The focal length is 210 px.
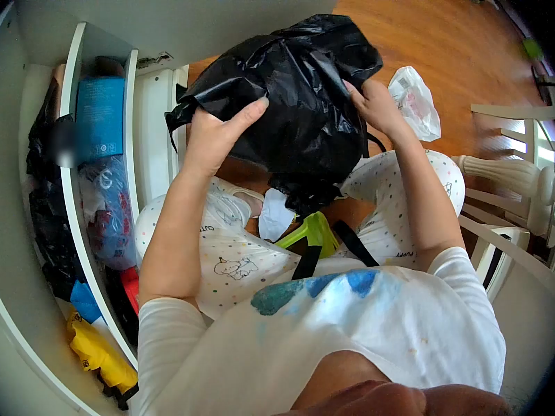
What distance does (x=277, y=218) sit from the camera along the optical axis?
734 millimetres

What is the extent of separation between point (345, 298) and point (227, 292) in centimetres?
20.2

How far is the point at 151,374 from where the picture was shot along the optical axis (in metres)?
0.139

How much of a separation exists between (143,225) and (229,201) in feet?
0.757

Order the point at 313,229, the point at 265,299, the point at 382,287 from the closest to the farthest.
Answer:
the point at 382,287
the point at 265,299
the point at 313,229

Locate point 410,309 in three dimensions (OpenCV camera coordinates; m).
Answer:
(0.139, 0.101, 0.170)

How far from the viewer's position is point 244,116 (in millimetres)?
210

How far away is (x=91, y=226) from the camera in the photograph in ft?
1.205

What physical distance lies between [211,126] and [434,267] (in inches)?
13.18

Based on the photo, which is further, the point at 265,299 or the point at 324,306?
the point at 265,299

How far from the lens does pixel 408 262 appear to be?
1.105ft

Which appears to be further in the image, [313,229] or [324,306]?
[313,229]

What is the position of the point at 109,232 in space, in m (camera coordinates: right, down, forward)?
(-0.400, 0.056, 0.394)

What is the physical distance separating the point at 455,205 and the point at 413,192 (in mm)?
109

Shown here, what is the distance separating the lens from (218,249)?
338mm

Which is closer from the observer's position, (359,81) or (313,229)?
(359,81)

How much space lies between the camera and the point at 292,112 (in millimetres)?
249

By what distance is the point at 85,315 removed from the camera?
0.937 ft

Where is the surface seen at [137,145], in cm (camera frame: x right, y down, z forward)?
(-45.0, -21.0, 56.2)

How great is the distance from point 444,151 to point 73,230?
114.0 cm

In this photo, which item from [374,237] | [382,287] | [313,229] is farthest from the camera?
[313,229]

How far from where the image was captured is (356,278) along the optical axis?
24.2cm

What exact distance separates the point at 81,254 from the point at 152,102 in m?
0.507
